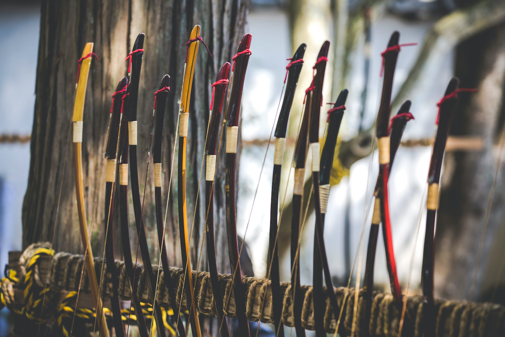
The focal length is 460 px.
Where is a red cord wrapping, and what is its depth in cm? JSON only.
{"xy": [452, 96], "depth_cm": 82.5}
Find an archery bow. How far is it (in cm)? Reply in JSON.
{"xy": [385, 158], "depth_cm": 87.0}
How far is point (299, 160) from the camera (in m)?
0.949
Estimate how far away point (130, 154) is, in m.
1.069
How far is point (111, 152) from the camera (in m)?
1.132
